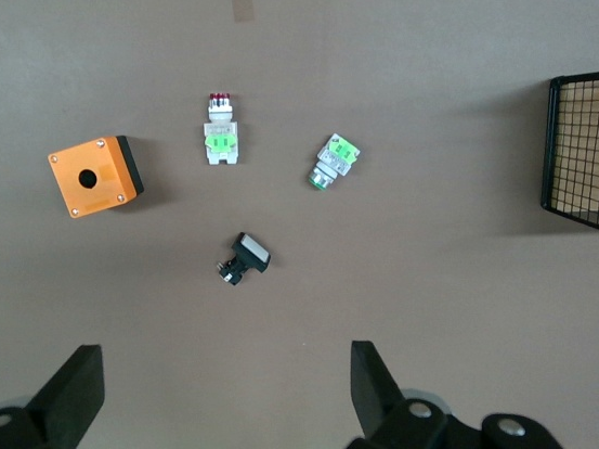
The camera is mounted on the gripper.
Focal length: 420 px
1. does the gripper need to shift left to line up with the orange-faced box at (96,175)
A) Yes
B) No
A)
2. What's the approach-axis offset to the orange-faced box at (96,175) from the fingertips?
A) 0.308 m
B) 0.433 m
A)
